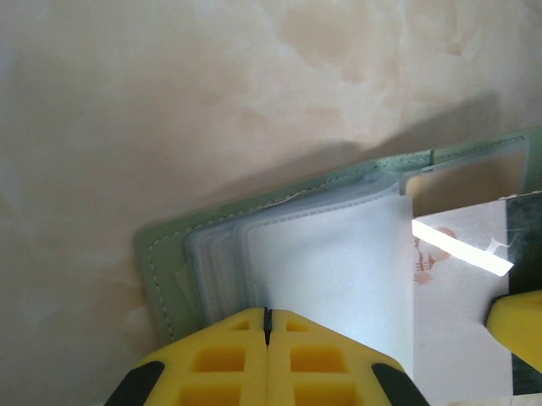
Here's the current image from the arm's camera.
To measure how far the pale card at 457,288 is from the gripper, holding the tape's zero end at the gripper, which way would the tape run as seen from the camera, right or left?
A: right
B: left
A
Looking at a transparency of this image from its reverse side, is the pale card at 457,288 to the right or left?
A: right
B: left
B
